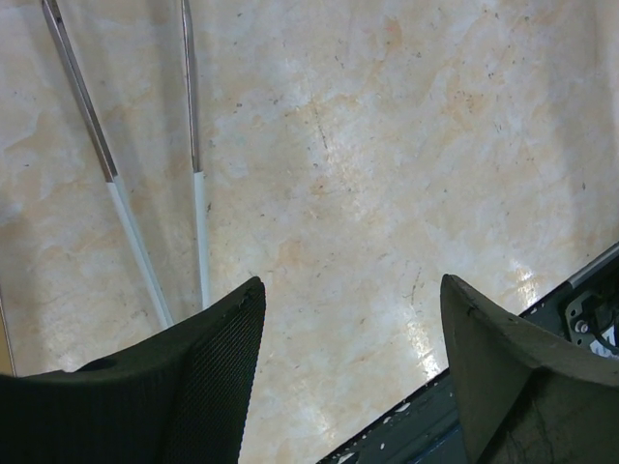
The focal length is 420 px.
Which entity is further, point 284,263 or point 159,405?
point 284,263

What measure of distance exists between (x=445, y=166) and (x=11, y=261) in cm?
28.1

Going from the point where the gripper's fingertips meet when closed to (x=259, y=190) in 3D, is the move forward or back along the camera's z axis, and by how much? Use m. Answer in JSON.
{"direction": "forward", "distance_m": 0.123}

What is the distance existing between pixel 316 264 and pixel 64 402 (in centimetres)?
25.1

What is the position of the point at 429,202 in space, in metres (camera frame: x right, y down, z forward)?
(0.093, -0.023, 0.316)

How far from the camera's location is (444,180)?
31.4cm

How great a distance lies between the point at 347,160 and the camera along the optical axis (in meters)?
0.285

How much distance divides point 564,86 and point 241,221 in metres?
0.287

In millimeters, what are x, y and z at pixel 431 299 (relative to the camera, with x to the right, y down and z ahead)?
(103, 56, 341)

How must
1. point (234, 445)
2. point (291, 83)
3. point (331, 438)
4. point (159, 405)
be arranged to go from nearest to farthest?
point (159, 405) → point (234, 445) → point (291, 83) → point (331, 438)

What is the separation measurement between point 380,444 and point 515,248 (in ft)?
0.695

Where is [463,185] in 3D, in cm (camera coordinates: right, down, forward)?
(12.3, -3.7, 32.1)

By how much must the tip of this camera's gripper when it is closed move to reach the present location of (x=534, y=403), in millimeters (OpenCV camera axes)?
(25, 12, -78)

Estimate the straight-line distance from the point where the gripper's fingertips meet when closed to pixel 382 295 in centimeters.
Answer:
18.3

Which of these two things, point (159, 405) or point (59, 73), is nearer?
point (159, 405)

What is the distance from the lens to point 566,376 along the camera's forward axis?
6.1 cm

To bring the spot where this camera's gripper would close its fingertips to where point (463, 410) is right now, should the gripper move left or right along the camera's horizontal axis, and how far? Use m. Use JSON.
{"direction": "right", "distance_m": 0.029}

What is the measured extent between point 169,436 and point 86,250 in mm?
204

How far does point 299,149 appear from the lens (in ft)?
0.894

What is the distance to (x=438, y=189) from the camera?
31.5 centimetres

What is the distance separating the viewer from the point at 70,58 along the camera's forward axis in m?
0.223

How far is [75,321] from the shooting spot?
0.258m

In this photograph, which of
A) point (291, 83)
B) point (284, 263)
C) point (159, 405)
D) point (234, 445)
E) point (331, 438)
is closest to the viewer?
point (159, 405)

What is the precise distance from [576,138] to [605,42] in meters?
0.084

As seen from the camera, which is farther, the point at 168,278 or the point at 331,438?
the point at 331,438

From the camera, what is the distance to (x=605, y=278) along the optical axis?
39.7cm

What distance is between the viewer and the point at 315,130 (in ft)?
0.894
